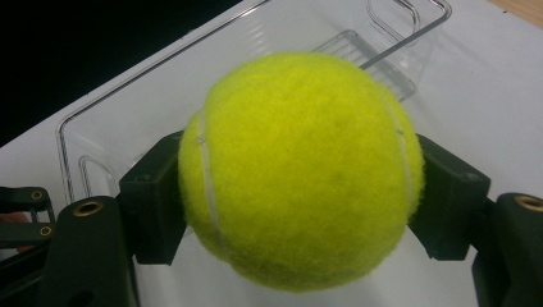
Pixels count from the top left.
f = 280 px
### How long would a straight line from the spot at pixel <19, 163> to the spot at pixel <441, 114> be? Answer in cm.
About 41.5 cm.

### How far is the spot at pixel <432, 169> from me, looking through this camera? Answer in cm.
About 7.7 cm.

### How far are the spot at pixel <432, 169> and the spot at pixel <442, 202> from each other? Answer in cm.
About 0.9 cm.

